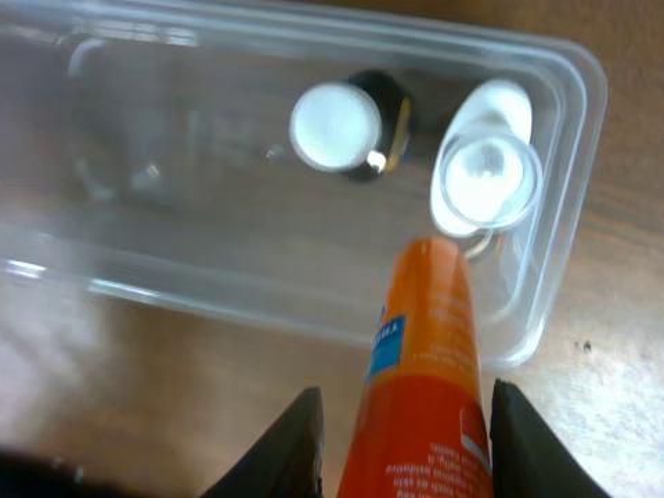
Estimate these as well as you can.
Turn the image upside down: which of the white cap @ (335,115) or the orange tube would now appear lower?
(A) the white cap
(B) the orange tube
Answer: A
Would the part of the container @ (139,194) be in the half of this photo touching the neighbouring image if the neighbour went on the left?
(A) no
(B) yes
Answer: B
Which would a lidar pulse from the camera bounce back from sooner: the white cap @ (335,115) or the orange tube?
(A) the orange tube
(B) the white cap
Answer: A
